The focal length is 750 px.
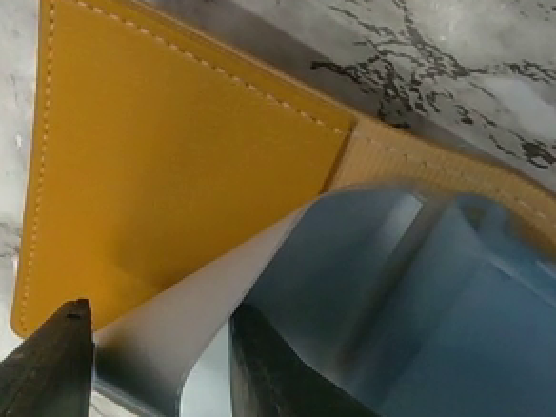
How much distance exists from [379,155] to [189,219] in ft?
0.13

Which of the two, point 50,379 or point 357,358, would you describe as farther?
point 357,358

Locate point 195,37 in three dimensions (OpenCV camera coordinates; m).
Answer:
(-0.014, -0.028, 0.122)

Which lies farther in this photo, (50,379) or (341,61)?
(341,61)

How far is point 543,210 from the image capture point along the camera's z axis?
114 millimetres

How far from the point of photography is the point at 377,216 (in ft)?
0.40

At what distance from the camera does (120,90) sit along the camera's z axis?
0.428ft

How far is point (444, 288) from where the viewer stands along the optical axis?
0.384ft

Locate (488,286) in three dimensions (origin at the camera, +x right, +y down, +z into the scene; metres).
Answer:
(0.030, 0.011, 0.112)

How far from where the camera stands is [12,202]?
7.94 inches

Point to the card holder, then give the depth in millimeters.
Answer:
(162, 139), 133 millimeters

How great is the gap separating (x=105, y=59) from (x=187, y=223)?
0.110 feet

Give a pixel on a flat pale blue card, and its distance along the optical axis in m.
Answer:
(488,330), 0.115 m

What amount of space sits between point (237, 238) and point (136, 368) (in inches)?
1.26

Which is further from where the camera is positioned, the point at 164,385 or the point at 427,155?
the point at 164,385

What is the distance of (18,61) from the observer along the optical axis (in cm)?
17.4

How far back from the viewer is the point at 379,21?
12.0 cm

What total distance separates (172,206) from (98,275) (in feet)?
0.09

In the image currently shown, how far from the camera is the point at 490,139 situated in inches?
4.64
